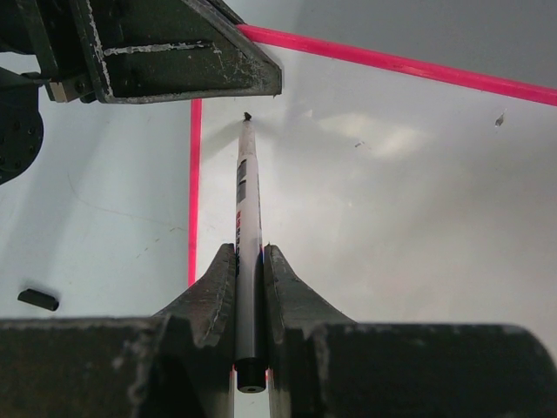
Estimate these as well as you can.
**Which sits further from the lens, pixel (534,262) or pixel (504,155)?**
pixel (534,262)

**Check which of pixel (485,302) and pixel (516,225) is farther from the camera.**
pixel (485,302)

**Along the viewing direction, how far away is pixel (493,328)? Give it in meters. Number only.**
0.035

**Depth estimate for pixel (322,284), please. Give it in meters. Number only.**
0.242

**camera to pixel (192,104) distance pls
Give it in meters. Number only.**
0.195

